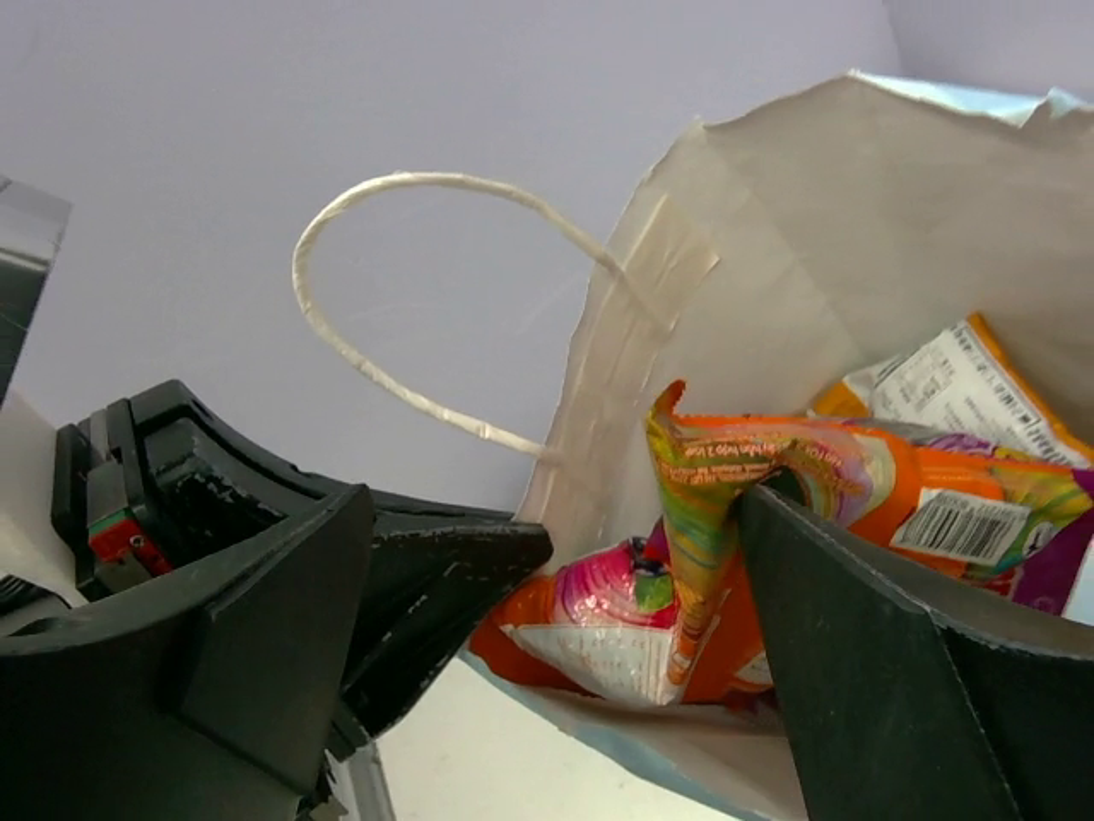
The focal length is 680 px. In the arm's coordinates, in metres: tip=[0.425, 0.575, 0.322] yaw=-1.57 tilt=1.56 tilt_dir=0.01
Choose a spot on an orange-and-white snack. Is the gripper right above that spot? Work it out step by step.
Orange-and-white snack: at (717, 513)
Where the gripper would land: (674, 584)
Offset right in the image ≈ 0.027 m
Offset up in the image ≈ -0.001 m
Image right, in the arm's axes = (cos(yaw), sin(yaw)) = (cos(-1.57), sin(-1.57)) = (0.001, -1.000)
Image up, in the arm's axes = (-sin(yaw), cos(yaw)) = (1.000, 0.001)
Move = offset right * image right + offset up * image up = 0.027 * (0.001, -1.000) + (-0.001) * (1.000, 0.001) = (-0.001, -0.027) m
New position = tip + move = (0.425, 0.575) + (-0.001, -0.027) = (0.424, 0.548) m
Length of the move = sqrt((-0.001)^2 + (-0.027)^2) = 0.027 m
Lined up (within 0.02 m)? 0.027 >= 0.02, so no
